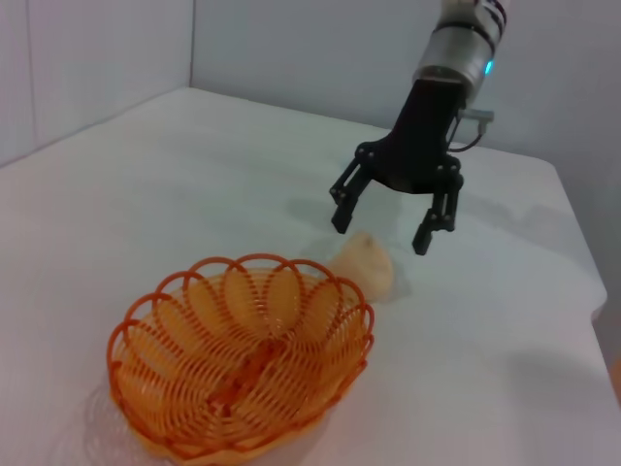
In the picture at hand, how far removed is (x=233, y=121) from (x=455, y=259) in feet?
1.264

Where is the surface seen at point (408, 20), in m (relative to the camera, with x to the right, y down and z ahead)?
(0.141, -0.289, 0.801)

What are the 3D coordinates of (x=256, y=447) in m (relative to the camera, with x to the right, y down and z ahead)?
(-0.023, 0.102, 0.286)

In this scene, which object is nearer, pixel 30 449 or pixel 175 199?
pixel 30 449

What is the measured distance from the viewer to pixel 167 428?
316 mm

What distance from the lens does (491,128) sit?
84.2 centimetres

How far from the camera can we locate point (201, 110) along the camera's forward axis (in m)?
0.823

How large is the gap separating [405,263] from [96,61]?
40.3 centimetres

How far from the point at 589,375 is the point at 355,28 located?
0.562m

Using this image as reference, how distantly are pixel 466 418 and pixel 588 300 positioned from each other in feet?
0.732

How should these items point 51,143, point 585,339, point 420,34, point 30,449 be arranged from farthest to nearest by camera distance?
point 420,34 → point 51,143 → point 585,339 → point 30,449

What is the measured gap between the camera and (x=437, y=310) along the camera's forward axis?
18.64 inches

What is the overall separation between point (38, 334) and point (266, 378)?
0.148m

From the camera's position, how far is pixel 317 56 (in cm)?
84.3

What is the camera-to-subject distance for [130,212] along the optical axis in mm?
537

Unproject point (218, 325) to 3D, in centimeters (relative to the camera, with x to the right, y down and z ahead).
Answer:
(-5.7, 6.0, 39.4)

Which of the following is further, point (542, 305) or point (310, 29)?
point (310, 29)

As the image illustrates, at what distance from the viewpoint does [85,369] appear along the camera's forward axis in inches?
14.06

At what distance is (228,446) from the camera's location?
0.922 ft

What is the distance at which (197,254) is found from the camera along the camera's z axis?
49.0 cm

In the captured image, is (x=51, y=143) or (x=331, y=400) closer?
(x=331, y=400)

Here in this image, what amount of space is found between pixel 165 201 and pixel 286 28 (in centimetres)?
38.7

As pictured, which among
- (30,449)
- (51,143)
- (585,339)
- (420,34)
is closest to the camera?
(30,449)
